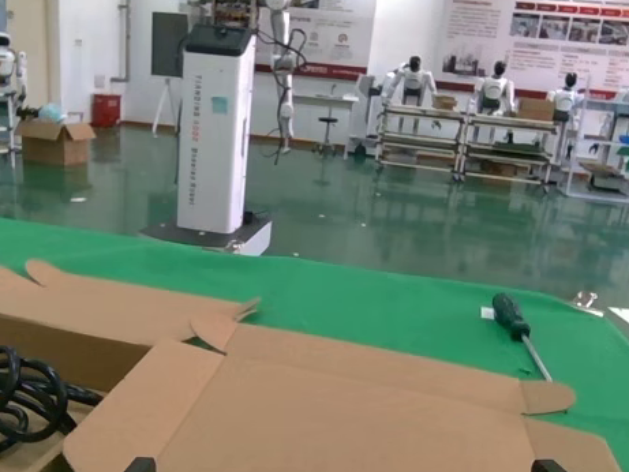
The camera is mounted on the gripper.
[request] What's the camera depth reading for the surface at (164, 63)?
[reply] about 6.37 m
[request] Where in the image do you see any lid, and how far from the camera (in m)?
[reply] (382, 453), 0.36 m
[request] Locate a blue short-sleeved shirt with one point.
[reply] blue short-sleeved shirt not found
